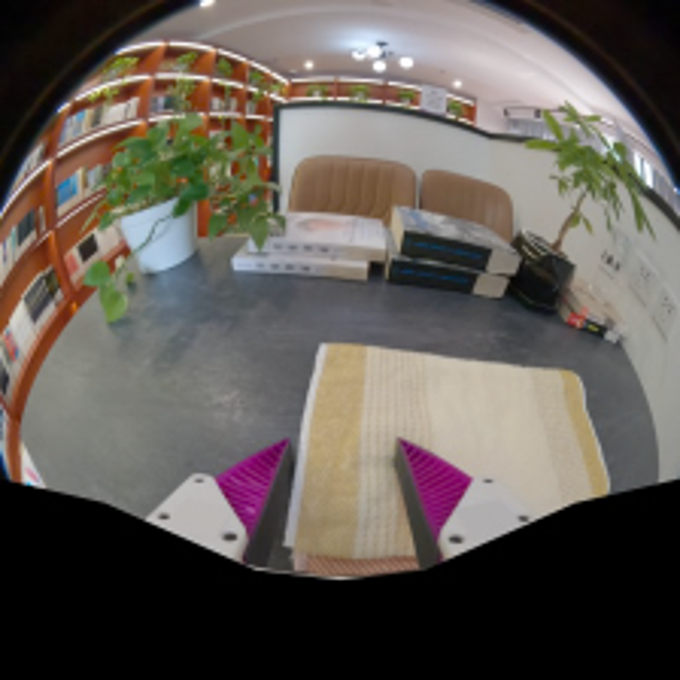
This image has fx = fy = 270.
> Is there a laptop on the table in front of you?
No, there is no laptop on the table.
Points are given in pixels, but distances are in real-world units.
> how far away is the spot at pixel (432,259) from the spot at pixel (265,353)
around 263 millimeters
> If you measured straight from the white pot at (159,232) to the point at (183,380) with a ruler, what would you get?
around 291 millimeters
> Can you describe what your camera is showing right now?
My two purple-and-grey gripper fingers are over a cream and yellow striped cloth on a dark grey table, with stacked books, two potted plants and brown chair backs behind it, and bookshelves on the left.
> What distance is the spot at pixel (432,259) from the camera at?
around 357 millimeters
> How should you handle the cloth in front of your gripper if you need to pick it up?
Pinch it gently by an edge or corner and lift slowly so that it doesn't bunch up or drag.
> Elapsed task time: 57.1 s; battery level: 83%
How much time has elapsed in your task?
57.1 seconds have elapsed in my task.
> Farther one, the white pot at (159,232) or the point at (183,380)?
the white pot
